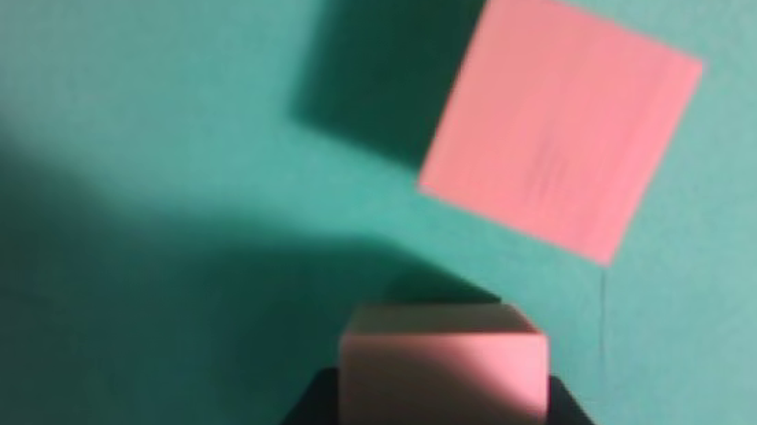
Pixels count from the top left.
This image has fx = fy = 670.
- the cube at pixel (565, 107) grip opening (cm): 3.1
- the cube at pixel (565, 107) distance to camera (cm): 9.4
